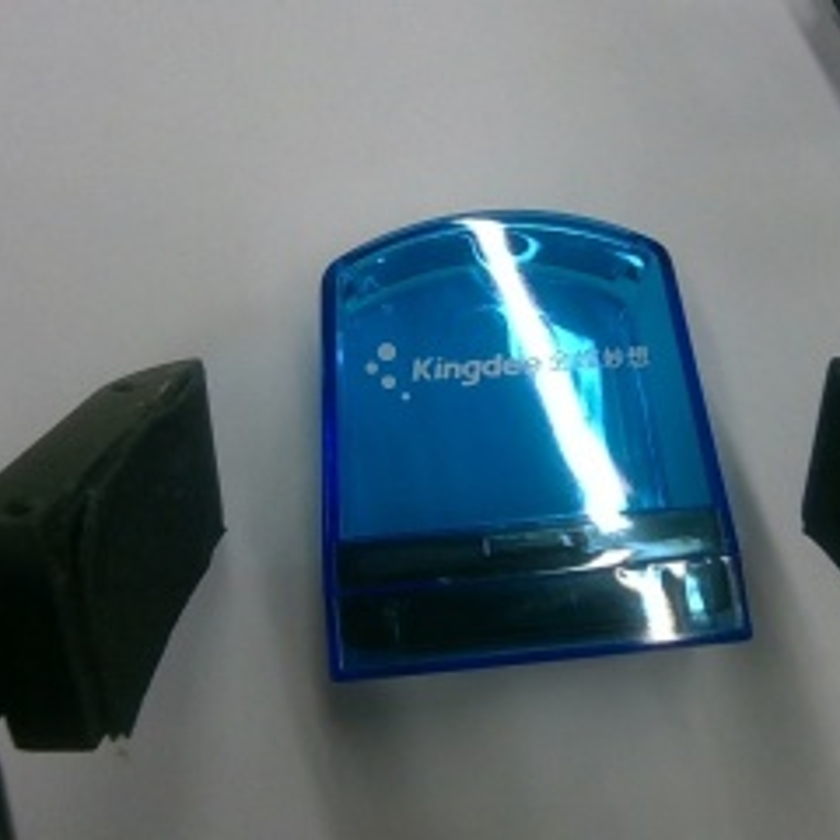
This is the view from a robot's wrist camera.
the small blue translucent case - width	4.9 cm
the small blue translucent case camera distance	9.2 cm
